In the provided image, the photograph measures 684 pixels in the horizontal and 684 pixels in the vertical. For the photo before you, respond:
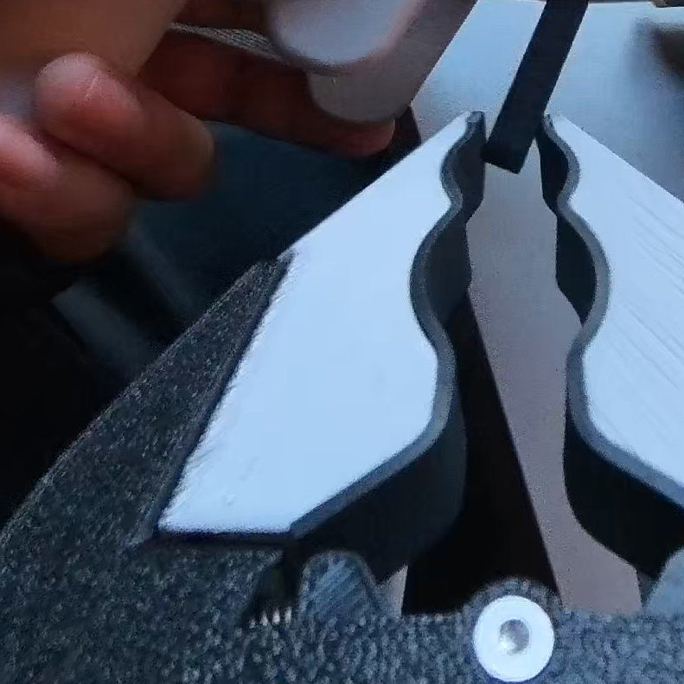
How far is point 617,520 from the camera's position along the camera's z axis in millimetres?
73

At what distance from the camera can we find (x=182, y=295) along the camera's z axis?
0.24 metres

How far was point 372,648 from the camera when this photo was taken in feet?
0.19

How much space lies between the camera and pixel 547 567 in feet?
0.51

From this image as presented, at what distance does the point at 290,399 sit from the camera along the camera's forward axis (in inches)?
3.22

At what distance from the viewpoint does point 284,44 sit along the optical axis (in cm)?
11.8
